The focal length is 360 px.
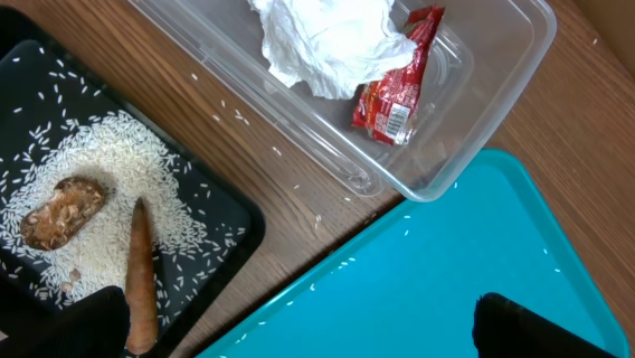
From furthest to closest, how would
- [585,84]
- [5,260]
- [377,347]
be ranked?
[585,84] > [377,347] > [5,260]

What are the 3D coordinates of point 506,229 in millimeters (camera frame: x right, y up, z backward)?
(198, -53, -387)

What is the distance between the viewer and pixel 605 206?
1.377 feet

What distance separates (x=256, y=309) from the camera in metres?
0.330

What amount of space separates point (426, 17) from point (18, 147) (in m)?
0.363

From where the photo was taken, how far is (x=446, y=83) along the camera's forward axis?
370mm

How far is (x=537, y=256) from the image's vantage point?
0.394 meters

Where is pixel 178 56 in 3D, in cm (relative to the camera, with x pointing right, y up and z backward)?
(-12.4, 10.9, -31.7)

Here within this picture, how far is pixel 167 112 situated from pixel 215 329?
0.198 meters

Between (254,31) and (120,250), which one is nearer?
(120,250)

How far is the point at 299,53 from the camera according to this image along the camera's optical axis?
0.291 metres

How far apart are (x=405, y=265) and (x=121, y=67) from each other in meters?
0.319

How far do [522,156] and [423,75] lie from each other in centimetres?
15.3

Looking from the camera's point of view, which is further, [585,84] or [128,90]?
[585,84]

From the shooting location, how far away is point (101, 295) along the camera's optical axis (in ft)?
0.272

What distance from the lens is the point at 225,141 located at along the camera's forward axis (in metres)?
0.326

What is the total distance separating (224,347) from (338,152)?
8.02 inches

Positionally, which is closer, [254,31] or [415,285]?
[254,31]

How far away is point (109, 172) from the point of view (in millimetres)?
300

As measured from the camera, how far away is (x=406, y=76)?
0.332 metres

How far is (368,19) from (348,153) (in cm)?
11.9

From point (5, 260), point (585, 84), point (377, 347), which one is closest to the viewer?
point (5, 260)

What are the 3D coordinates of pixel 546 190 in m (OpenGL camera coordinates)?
(0.249, -0.013, -0.402)
